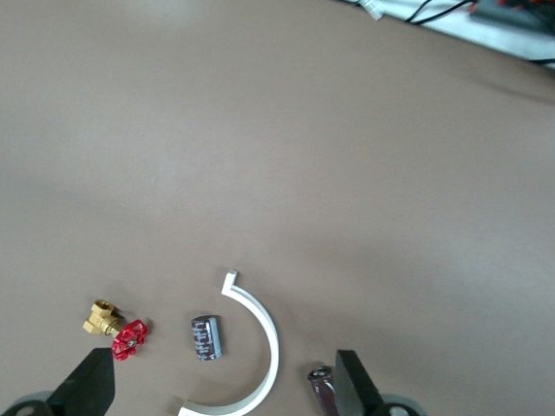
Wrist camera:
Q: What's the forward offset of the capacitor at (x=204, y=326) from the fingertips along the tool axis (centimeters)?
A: 26.5 cm forward.
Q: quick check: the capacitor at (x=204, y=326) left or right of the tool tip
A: For the capacitor at (x=204, y=326), it's left.
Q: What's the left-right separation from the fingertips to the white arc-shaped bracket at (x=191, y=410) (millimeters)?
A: From here, 57 mm to the left.
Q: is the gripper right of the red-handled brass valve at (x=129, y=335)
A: yes
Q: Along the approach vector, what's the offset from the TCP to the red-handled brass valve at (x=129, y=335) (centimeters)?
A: Something like 26.2 cm.
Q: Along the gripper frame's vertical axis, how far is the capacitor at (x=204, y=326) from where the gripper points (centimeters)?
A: The up/down move of the end effector in its own frame that lines it up with the capacitor at (x=204, y=326) is 7.5 cm down.
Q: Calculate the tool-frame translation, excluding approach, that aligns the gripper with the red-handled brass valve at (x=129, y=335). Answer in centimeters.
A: Go 12.6 cm to the left and 8.6 cm down.
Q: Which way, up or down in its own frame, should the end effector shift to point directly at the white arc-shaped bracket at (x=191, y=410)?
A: It's down in the gripper's frame.
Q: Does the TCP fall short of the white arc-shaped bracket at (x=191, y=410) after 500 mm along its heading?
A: no
